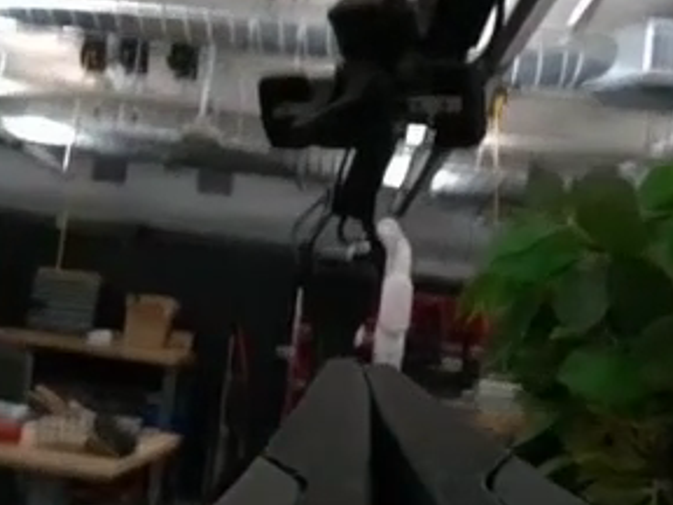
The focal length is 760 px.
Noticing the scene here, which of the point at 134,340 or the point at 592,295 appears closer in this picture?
the point at 592,295

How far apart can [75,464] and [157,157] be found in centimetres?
355.6

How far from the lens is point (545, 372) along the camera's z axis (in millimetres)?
353

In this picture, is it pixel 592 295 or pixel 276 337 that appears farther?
pixel 276 337

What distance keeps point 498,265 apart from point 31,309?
4746mm

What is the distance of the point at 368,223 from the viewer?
2.679ft

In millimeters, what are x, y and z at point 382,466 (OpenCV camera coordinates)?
(5, 24, 86)

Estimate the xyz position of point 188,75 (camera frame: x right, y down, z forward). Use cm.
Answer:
(-94.4, -111.4, 477.5)

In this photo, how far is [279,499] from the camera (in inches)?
2.58

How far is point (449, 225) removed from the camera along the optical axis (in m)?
5.254

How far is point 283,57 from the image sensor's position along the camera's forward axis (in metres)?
4.471

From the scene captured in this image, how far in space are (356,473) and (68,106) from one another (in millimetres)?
5358

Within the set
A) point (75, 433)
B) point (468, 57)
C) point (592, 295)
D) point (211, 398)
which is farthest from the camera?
point (211, 398)

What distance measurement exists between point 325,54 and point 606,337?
13.178 ft

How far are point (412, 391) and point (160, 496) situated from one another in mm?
4530

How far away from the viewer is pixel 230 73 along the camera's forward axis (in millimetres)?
4740

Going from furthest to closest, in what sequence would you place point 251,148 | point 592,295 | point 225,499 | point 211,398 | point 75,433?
point 251,148, point 211,398, point 75,433, point 592,295, point 225,499

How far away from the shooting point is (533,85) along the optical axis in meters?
4.195

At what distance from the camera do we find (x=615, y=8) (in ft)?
13.081

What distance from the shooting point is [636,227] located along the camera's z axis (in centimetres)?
32.0

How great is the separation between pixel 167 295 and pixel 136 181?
875mm

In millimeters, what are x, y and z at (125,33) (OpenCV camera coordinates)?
(-1167, -1200, 4129)

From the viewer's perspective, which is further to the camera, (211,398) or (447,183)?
(447,183)
